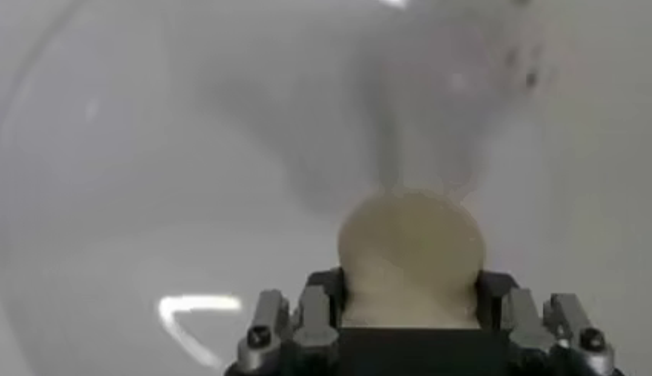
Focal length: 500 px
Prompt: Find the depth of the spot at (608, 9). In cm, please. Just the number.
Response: 31.3

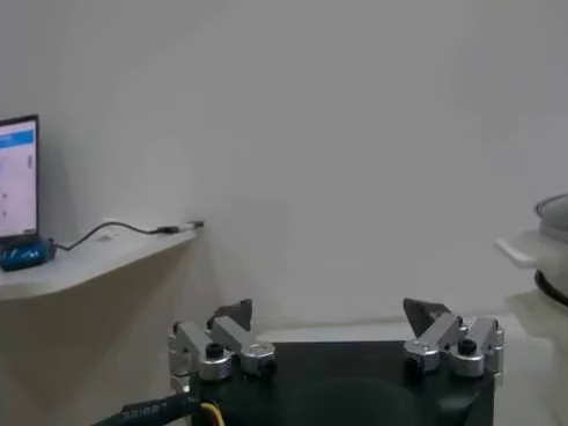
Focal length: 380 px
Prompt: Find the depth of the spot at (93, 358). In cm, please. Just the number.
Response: 83.6

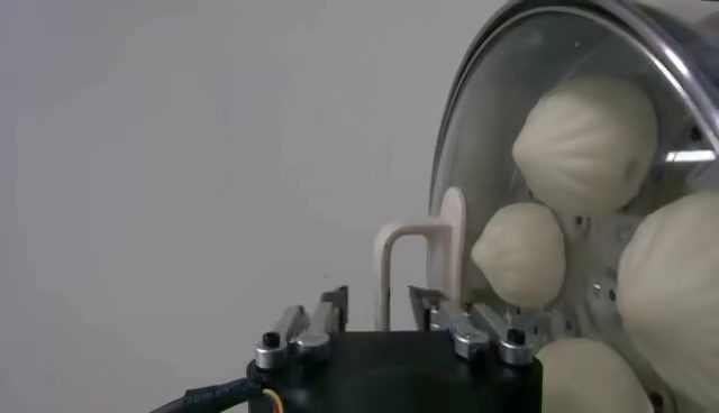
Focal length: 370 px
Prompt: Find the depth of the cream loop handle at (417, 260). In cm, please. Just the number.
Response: 52.7

